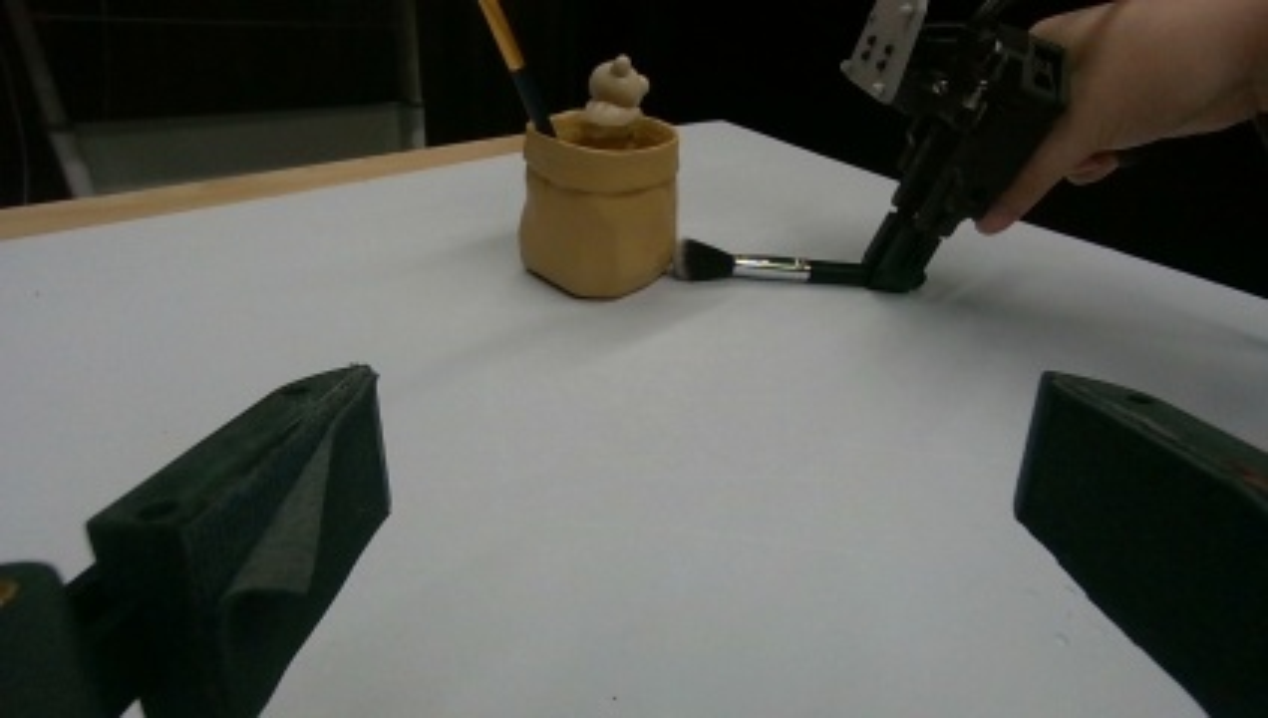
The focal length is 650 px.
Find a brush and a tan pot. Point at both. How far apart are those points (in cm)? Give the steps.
Brush: pixel (707, 261), depth ≈ 36.5 cm
Tan pot: pixel (599, 201), depth ≈ 30.1 cm
Offset in the image plane ≈ 6.0 cm
Depth offset = 36.5 - 30.1 = 6.4 cm
Total distance = sqrt(offset in the image plane^2 + depth offset^2) = sqrt(6.0^2 + 6.4^2) = 8.8 cm
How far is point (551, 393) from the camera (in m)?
0.267
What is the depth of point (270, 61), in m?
1.496
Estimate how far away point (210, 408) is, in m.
0.235
